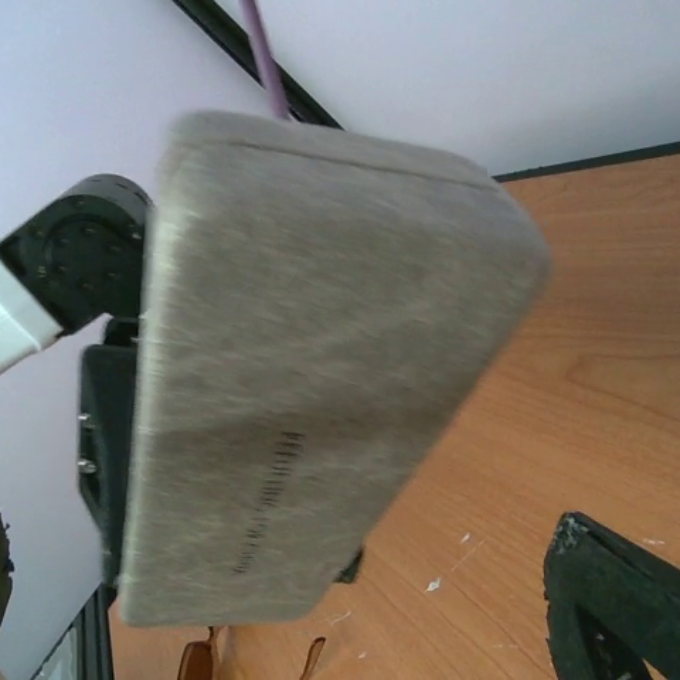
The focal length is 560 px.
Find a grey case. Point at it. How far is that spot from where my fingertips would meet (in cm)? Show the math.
Where the fingertips would meet: at (280, 526), depth ≈ 9.6 cm
Grey case: at (339, 276), depth ≈ 9.1 cm
Ahead = object depth − fingertip depth = 9.1 − 9.6 = -0.5 cm
Right of the fingertips ≈ 1.0 cm
Down from the fingertips ≈ -4.2 cm
Straight-line distance = √(ahead² + right² + down²) = √((-0.5)² + 1.0² + (-4.2)²) = 4.3 cm
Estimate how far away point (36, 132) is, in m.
0.70
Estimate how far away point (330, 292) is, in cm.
9.2
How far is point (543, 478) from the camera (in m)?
0.35
